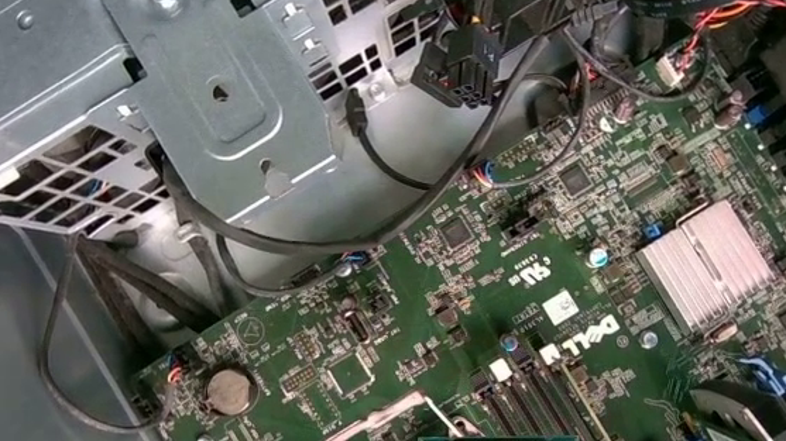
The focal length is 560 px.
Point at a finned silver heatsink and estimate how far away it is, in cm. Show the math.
Location: (706, 265)
Edges: (662, 295), (751, 238)
Size in the image = sqrt((751 - 662)^2 + (295 - 238)^2) = 106 px
True size: about 4.5 cm
Distance = focal length * true size / size in the image = 560 * 4.5 / 106 = 23.8 cm
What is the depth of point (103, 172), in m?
0.208
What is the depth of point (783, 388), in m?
0.236
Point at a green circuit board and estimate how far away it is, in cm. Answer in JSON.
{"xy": [493, 265], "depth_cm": 25.0}
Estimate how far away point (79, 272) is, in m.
0.258
